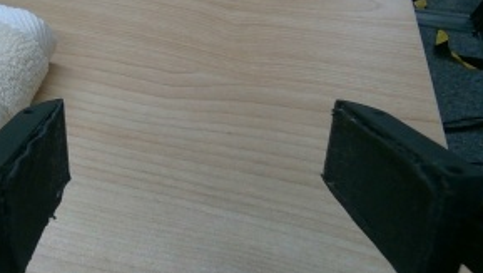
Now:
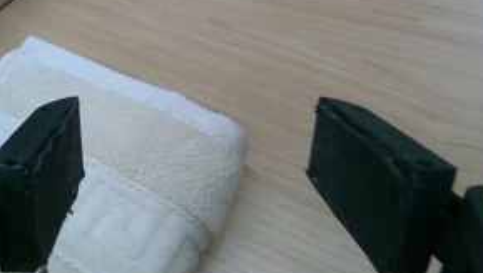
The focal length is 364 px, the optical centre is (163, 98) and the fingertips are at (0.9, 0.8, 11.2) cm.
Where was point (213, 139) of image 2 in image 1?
[6, 26]
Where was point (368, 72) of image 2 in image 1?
out of view
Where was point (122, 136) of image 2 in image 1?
out of view
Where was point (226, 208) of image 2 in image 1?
[24, 88]
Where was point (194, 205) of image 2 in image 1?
out of view
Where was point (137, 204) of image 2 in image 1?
out of view
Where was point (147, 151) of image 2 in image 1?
out of view
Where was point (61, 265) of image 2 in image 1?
out of view
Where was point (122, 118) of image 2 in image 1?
out of view
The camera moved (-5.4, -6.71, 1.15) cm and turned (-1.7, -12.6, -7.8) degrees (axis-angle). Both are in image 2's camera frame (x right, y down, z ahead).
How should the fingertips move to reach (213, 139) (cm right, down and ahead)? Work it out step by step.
Match in image 1: (6, 26)
Lens distortion: small
With the camera's turn undone = (6, 26) rotated by (1.7, 12.6, 7.8) degrees = (104, 5)
Parallax in y = 5 - 139 = -134 px
Pixels from centre = 5 - 98 = -93 px
Depth = (focal length * move down - pixels from centre * move ahead) / parallax = (364 * (-6.71) - (-93) * 1.15) / (-134) = (-2442.44 - (-106.95)) / (-134) = -2335.49 / (-134) = 17.4 cm
Right of the camera = (x - centre x) * depth / focal length = (213 - 163) * 17.4 / 364 = 2.4 cm
Down from the camera = (y - centre y) * depth / focal length = (139 - 98) * 17.4 / 364 = 2.0 cm
From the fingertips = (right, down, depth) - fingertips = (2.4, 2.0, 17.4) - (0.9, 0.8, 11.2) = (1.5, 1.2, 6.2) cm
If I closed now, would that point be between the fingertips? no
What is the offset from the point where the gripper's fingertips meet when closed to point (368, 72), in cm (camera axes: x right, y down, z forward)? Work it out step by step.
Match in image 1: out of view, so can't triangulate
Estimated depth: about 23.4 cm
Right of the camera = (x - centre x) * depth / focal length = (368 - 163) * 23.4 / 364 = 13.2 cm
Down from the camera = (y - centre y) * depth / focal length = (72 - 98) * 23.4 / 364 = -1.7 cm
From the fingertips = (right, down, depth) - fingertips = (13.2, -1.7, 23.4) - (0.9, 0.8, 11.2) = (12.3, -2.5, 12.2) cm
If I closed now, would that point be between the fingertips? no
